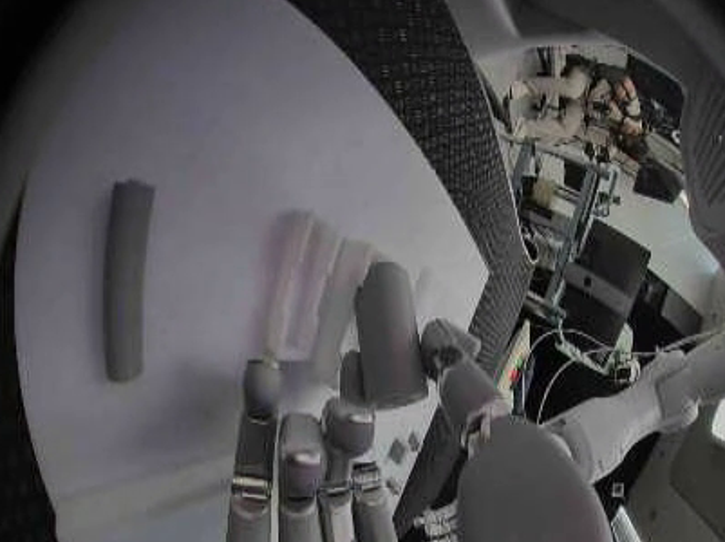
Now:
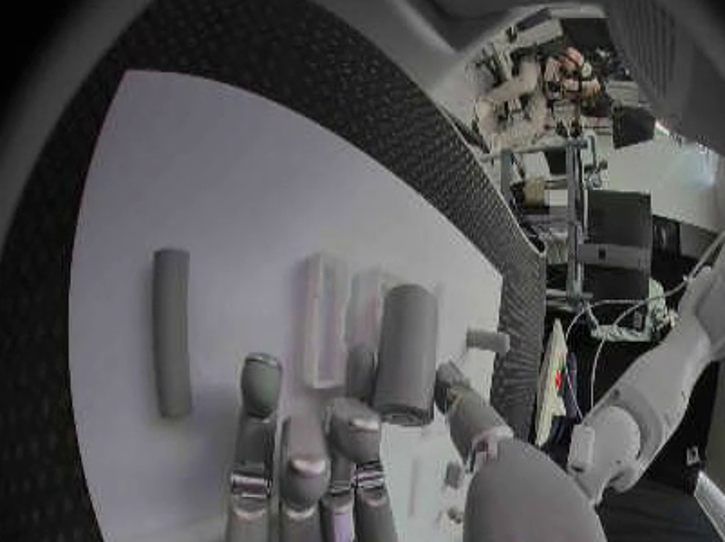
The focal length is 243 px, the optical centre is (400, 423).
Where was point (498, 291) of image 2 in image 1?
[480, 285]
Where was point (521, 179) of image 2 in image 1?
[534, 174]
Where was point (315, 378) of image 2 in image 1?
[281, 347]
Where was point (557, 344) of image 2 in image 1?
[522, 342]
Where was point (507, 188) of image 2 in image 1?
[518, 177]
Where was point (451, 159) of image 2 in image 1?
[473, 143]
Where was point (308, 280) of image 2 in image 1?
[288, 241]
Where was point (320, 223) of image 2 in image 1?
[316, 177]
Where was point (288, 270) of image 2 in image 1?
[268, 224]
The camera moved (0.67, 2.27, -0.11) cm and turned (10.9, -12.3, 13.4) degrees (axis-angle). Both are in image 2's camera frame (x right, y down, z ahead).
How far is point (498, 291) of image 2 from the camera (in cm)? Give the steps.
Same point in image 1: (480, 285)
Lens distortion: too large to triangulate
Depth ≈ 28.8 cm
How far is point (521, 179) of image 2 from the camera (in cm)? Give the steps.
Same point in image 1: (534, 174)
Lens distortion: too large to triangulate
Depth ≈ 91.8 cm
